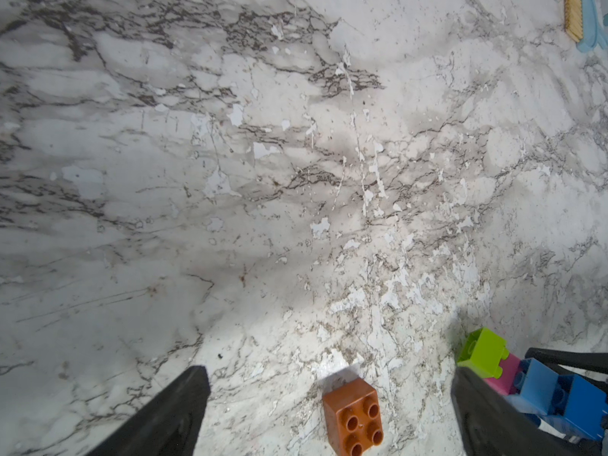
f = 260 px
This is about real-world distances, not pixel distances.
### Between point x=57, y=93 and point x=452, y=229, what's the distance?
27.7 centimetres.

### I'm trying to tell which is farther from the camera, point x=458, y=79 or point x=129, y=355.
Point x=458, y=79.

### Along the viewing direction, how far away is point x=536, y=65?
31.2 centimetres.

